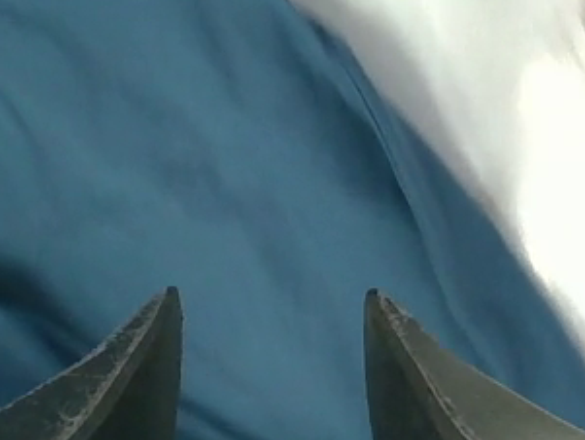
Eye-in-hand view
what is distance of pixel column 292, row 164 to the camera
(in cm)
25.8

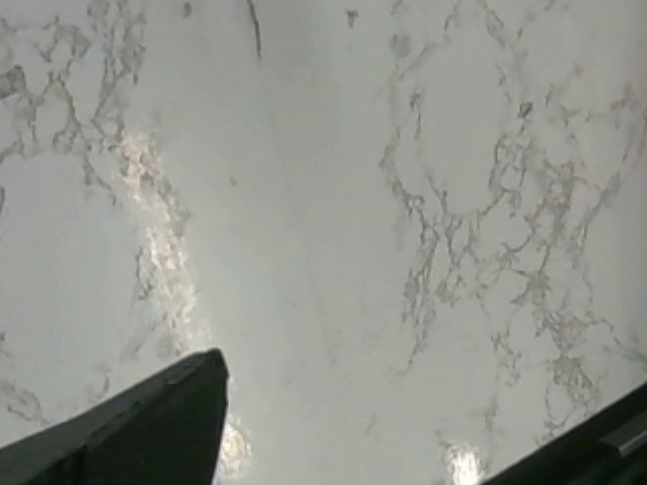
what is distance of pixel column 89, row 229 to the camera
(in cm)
36.5

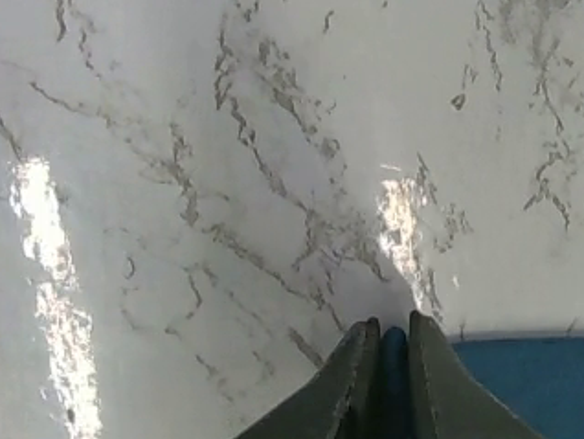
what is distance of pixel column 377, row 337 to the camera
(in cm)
14.8

